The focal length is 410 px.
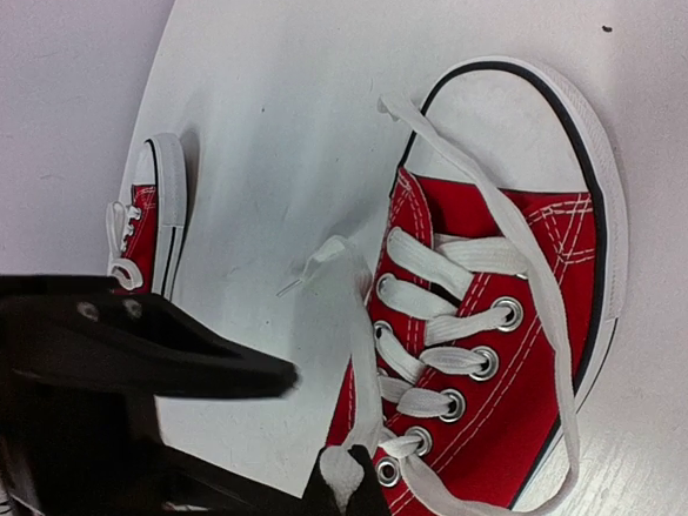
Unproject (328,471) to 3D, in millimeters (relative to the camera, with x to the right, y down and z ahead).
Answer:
(-3, 46, 79)

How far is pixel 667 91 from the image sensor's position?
0.11m

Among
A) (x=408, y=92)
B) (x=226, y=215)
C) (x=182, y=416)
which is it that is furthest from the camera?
(x=182, y=416)

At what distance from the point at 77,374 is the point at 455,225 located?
12.1cm

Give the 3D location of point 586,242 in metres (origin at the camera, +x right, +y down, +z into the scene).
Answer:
(0.070, -0.004, 0.102)

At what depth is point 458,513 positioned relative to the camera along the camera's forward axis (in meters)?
0.10

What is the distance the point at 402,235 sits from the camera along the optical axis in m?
0.13

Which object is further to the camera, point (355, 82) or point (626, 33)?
point (355, 82)

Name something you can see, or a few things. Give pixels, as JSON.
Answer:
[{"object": "white lace", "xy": [362, 327]}]

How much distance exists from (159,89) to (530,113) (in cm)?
48.2

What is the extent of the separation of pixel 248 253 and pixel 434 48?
6.93 inches

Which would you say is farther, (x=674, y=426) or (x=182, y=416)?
(x=182, y=416)

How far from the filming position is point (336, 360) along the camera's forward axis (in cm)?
21.1

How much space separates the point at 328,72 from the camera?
0.23 m

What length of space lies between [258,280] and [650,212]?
0.22m

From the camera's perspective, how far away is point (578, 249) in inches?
4.05

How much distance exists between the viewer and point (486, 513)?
10.4cm

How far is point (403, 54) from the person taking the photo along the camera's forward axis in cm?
19.5
